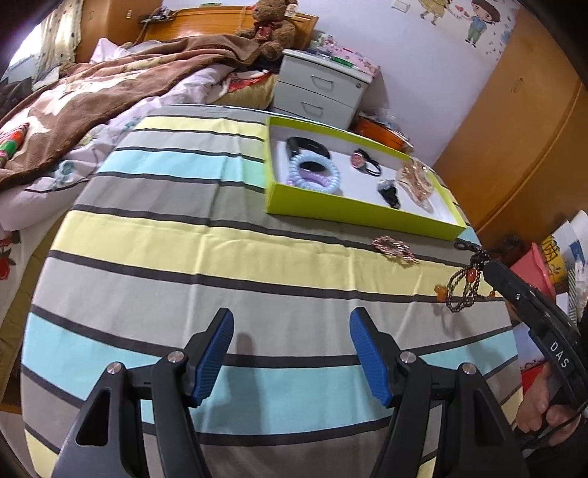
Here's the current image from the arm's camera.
**Pixel [402, 105] is how far from the camera? In cm, please. Round it. Digits only.**
104

**Determine whether pixel [362, 393] or pixel [473, 156] is closer to the camera.**
pixel [362, 393]

**Which sits further from the lens, the table at pixel [257, 276] or pixel [251, 431]?**
table at pixel [257, 276]

